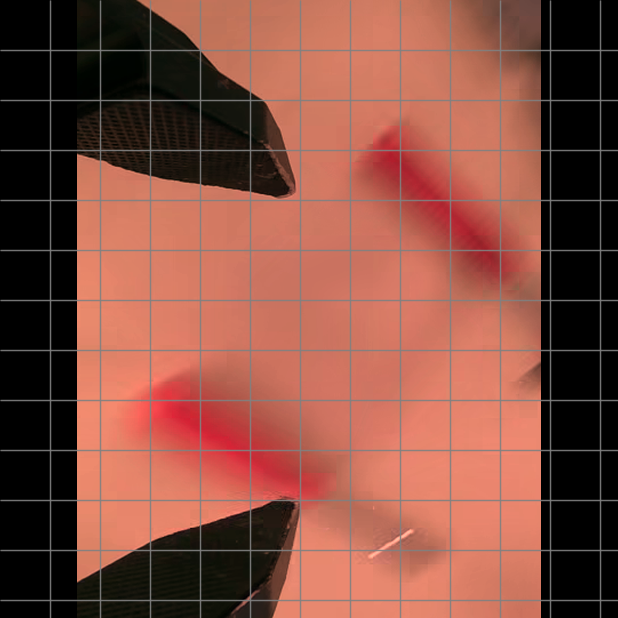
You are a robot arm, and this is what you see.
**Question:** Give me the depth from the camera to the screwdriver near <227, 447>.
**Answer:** Roughly 185 millimeters.

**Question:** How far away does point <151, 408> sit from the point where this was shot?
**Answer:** Roughly 173 millimeters.

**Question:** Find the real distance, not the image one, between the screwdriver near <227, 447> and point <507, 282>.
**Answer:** Roughly 166 millimeters.

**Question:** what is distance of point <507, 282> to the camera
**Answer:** Roughly 239 millimeters.

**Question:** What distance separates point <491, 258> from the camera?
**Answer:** Roughly 234 millimeters.

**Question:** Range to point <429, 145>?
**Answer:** Roughly 217 millimeters.

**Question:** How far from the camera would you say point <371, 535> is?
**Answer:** Roughly 220 millimeters.

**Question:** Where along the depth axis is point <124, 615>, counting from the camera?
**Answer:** Roughly 65 millimeters.

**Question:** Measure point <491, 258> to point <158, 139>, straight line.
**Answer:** Roughly 204 millimeters.

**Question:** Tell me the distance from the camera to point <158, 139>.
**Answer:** Roughly 68 millimeters.

